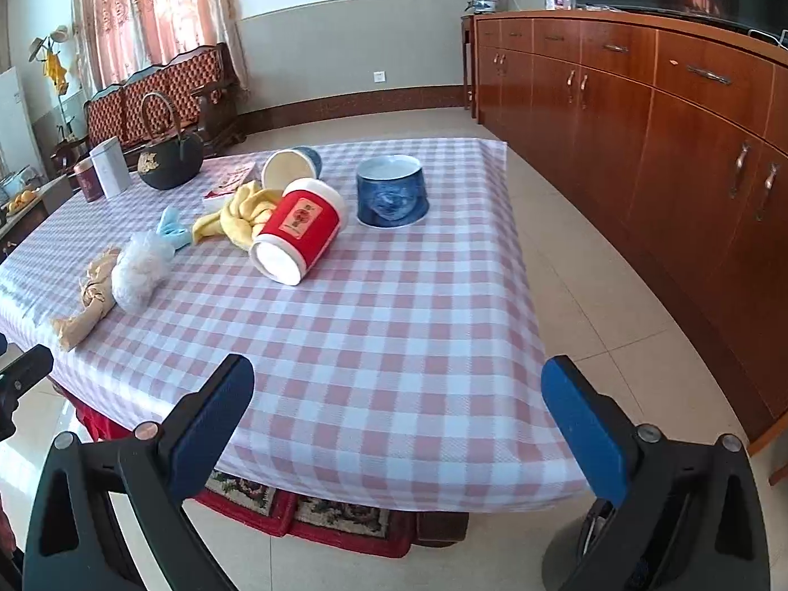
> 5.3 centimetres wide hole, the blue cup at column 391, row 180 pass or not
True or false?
false
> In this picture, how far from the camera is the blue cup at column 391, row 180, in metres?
Approximately 0.328 metres.
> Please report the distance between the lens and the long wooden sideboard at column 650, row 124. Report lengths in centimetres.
Close to 71.9 centimetres.
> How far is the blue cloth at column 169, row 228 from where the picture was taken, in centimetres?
Around 36.6 centimetres.
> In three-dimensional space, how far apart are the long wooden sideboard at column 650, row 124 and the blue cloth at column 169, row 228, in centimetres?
About 110.7 centimetres.
